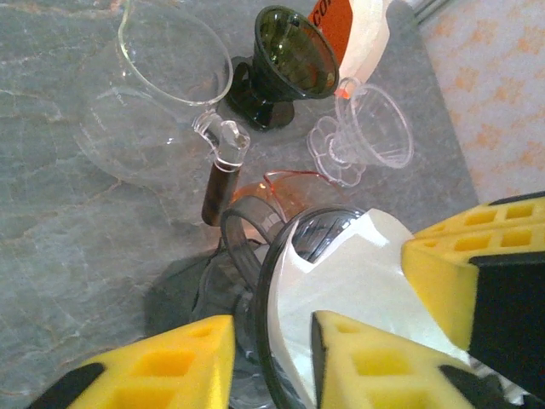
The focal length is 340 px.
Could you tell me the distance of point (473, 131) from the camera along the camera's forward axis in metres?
0.718

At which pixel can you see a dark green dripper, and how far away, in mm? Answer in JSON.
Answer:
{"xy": [289, 60], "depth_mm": 377}

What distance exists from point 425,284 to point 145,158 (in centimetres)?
25.1

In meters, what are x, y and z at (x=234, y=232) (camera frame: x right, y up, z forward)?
(-0.016, -0.013, 0.162)

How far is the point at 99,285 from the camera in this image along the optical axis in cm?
24.7

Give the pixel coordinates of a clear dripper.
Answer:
(366, 128)

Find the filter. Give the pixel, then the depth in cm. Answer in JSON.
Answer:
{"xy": [349, 273], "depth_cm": 13.7}

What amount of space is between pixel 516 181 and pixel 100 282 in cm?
74.6

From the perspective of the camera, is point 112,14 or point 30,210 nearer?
point 30,210

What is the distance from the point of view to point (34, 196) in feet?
0.790

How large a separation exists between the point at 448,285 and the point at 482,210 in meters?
0.039

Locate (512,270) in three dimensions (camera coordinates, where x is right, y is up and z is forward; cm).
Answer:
(6.7, -1.8, 9.2)

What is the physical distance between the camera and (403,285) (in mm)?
142

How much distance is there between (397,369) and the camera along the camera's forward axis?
0.069 meters

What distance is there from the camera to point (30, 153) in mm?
247

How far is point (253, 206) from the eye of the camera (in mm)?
146

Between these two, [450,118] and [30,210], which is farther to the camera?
[450,118]

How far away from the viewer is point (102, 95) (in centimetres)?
29.1

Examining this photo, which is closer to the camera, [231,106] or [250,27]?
[231,106]

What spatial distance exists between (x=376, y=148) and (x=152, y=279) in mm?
305
